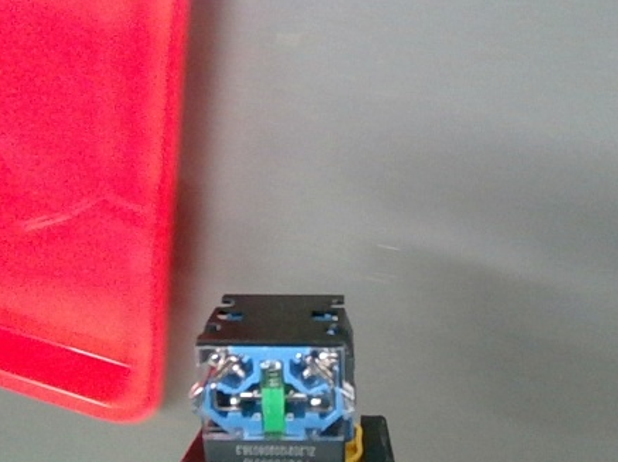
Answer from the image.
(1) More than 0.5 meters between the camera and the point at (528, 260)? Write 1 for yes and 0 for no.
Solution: 0
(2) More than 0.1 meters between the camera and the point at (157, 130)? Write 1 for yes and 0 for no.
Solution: 1
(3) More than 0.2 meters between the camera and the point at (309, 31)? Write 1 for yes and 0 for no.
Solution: 1
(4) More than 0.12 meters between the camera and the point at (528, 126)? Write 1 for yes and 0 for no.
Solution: 1
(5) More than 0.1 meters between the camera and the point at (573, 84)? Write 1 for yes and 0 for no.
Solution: 1
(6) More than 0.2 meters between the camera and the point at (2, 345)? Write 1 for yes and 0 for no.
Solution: 1
